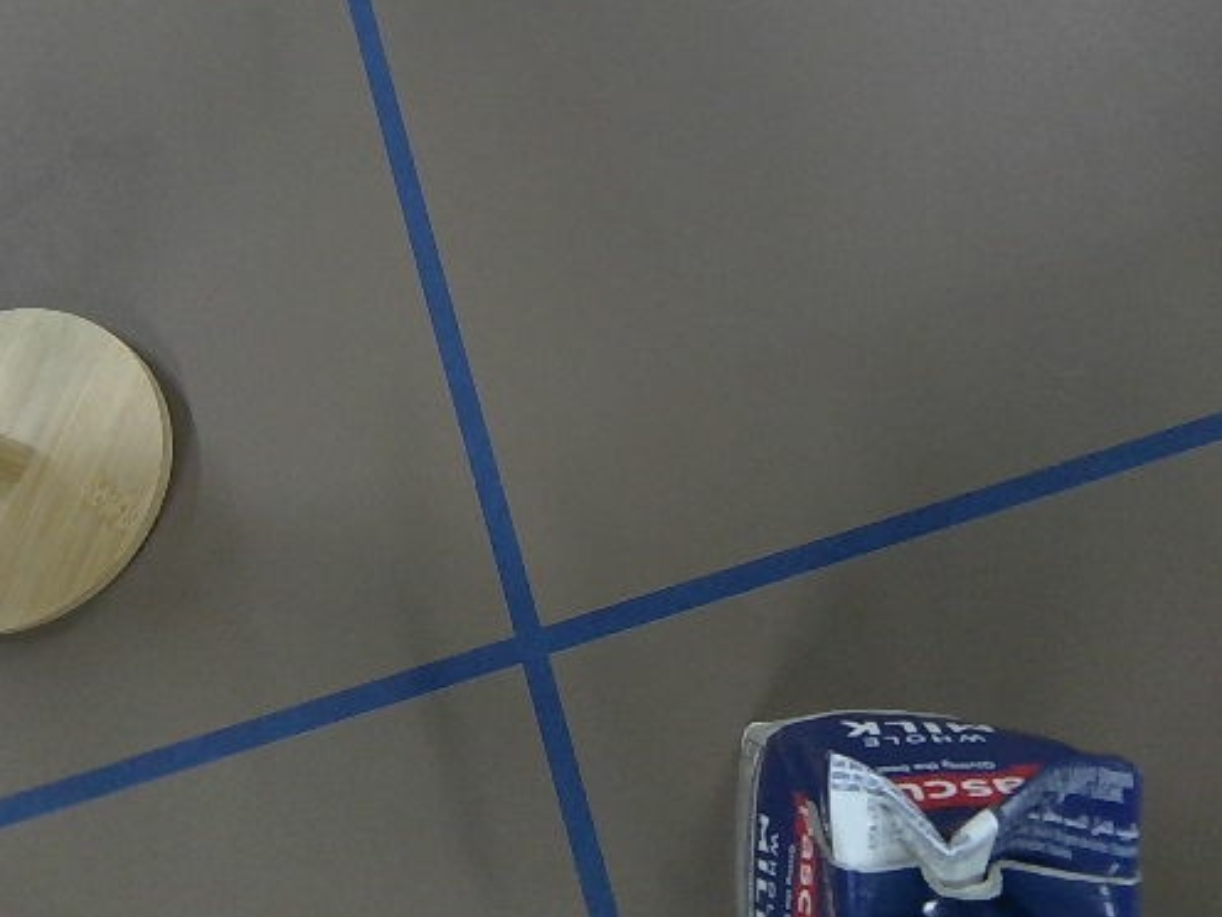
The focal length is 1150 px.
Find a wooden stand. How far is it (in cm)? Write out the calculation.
Pixel: (8, 462)
Edge pixels: (7, 311), (7, 632)
Span in pixels = 632 − 311 = 321 px
Real span ≈ 12.7 cm
Depth = focal length × real span ÷ span in pixels = 1150 × 12.7 ÷ 321 = 45.5 cm
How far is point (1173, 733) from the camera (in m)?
0.41
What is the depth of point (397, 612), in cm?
43.3
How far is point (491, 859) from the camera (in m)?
0.41
